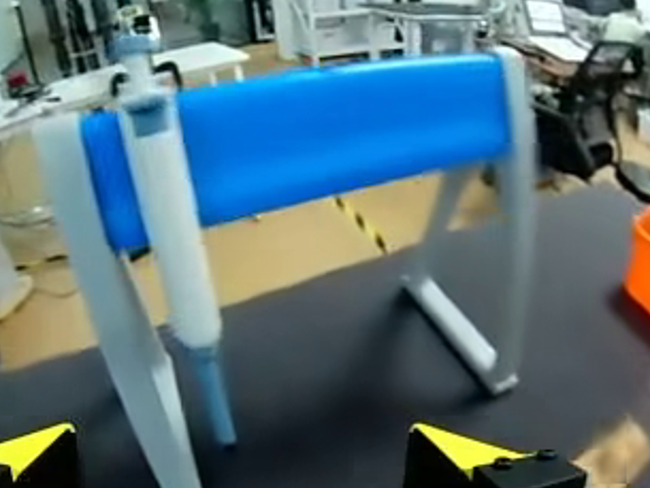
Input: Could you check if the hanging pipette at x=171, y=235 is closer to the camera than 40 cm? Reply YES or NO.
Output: YES
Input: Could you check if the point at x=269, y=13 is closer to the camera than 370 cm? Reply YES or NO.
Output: NO
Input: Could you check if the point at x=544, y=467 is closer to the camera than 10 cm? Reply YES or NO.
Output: YES
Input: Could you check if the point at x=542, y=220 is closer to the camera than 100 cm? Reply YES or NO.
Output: YES
